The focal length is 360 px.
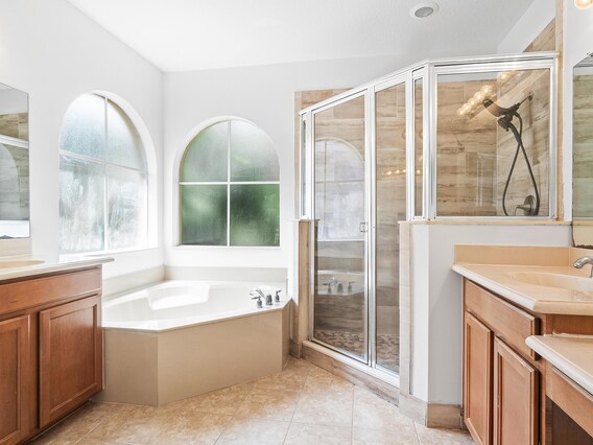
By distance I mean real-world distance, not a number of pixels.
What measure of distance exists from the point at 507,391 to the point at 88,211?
120 inches

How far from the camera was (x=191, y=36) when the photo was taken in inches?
117

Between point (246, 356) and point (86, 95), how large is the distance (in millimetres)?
2463

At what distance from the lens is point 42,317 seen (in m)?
1.70

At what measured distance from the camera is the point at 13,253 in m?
2.10

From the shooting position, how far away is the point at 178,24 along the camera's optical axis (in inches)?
110

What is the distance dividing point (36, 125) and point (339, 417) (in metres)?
2.64

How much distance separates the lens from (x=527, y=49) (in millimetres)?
2643

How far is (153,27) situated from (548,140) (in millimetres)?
2915

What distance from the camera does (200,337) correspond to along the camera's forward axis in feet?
7.62

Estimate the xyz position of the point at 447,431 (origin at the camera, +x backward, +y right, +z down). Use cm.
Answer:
(-196, 82, 113)

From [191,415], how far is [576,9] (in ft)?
9.99

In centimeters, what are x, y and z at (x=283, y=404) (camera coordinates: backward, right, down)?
(-222, -8, 113)

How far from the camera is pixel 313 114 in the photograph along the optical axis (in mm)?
3187

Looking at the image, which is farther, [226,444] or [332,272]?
[332,272]

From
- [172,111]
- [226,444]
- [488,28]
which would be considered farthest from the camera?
[172,111]

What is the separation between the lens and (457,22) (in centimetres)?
286

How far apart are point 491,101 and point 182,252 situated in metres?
3.04

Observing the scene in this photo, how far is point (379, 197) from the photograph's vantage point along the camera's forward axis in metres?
2.55

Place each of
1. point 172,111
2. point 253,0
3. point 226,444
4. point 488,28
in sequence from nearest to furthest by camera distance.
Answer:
point 226,444 < point 253,0 < point 488,28 < point 172,111

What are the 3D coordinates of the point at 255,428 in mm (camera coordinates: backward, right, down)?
(-1961, -228, 1136)

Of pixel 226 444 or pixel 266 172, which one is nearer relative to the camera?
pixel 226 444

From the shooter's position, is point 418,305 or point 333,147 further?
point 333,147
